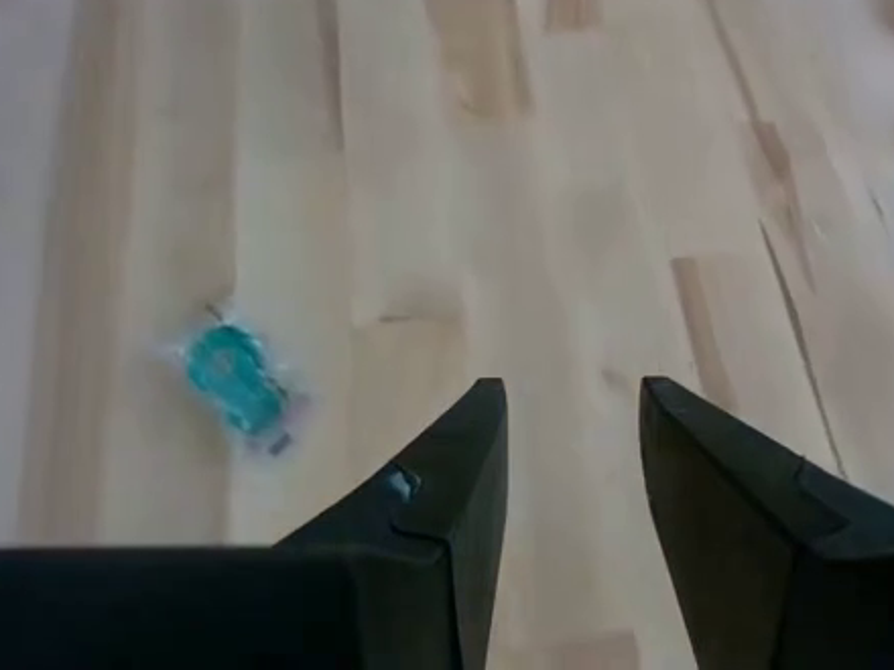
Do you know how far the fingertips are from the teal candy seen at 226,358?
approx. 17.7 centimetres

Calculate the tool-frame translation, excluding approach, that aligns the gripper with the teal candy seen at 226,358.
left: 12.0 centimetres, then down: 4.8 centimetres

